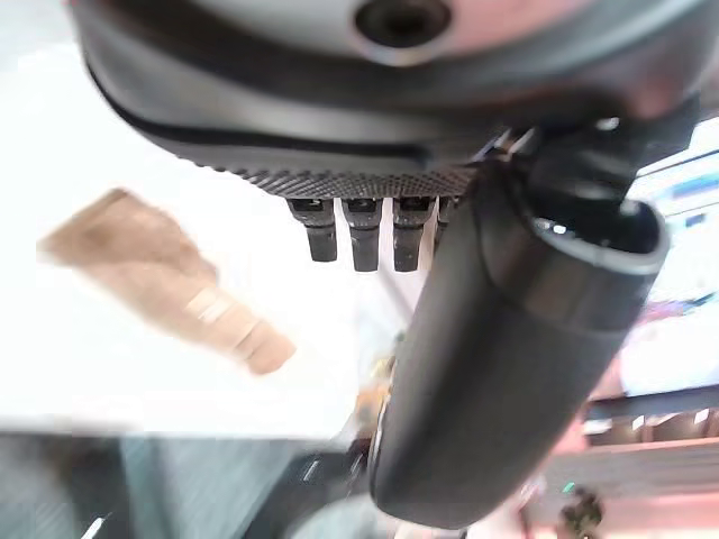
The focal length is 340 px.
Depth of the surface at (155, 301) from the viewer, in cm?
28.1
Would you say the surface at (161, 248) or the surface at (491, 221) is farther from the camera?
surface at (161, 248)
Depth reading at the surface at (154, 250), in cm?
28.8
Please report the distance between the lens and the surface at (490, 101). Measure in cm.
4.9
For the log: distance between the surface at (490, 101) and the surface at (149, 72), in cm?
4.7
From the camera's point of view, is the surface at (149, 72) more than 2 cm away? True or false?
true
